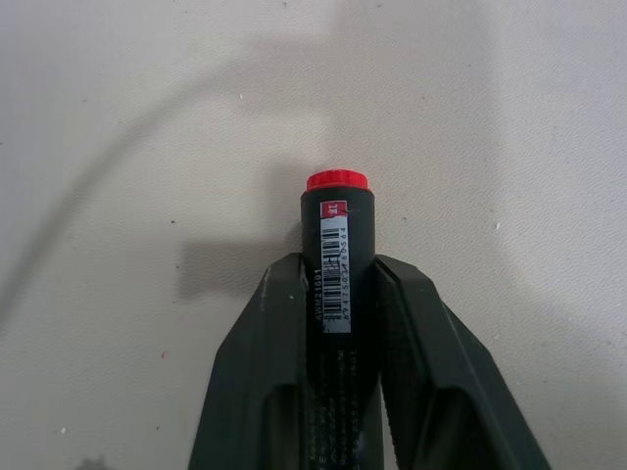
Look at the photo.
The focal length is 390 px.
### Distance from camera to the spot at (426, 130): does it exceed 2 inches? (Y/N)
Y

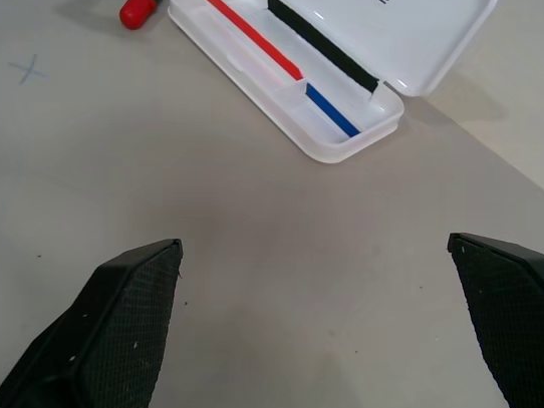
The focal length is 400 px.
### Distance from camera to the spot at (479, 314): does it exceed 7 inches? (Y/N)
N

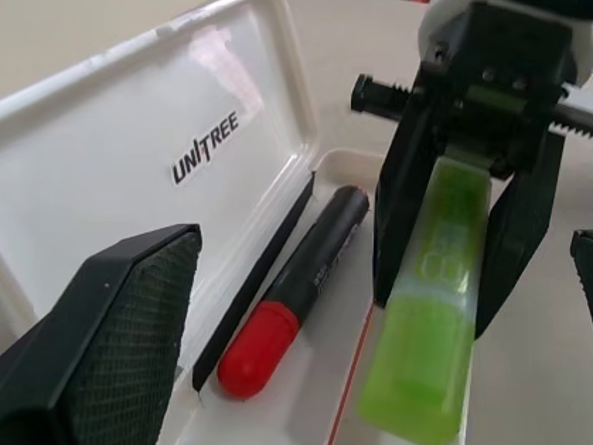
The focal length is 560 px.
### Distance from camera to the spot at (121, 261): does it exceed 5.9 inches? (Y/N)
N

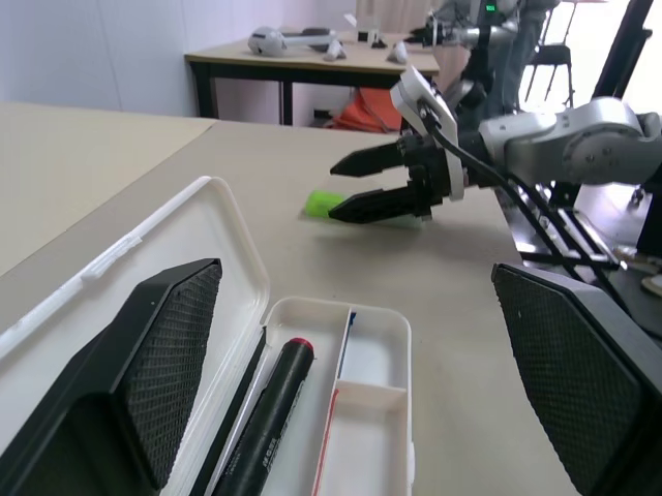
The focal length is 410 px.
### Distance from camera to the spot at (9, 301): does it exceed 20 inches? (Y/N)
N

